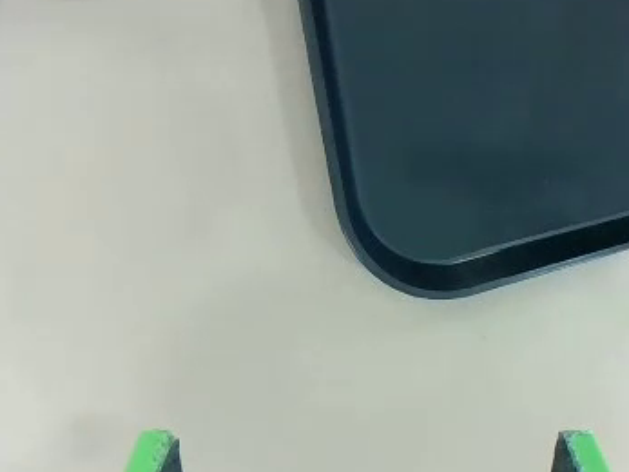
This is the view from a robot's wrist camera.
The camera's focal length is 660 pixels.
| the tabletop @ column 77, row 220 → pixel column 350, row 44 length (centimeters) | 14 |
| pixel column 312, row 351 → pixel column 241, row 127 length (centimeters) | 12 |
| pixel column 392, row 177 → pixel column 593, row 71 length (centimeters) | 12 |
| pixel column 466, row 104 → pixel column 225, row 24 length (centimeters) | 12 |
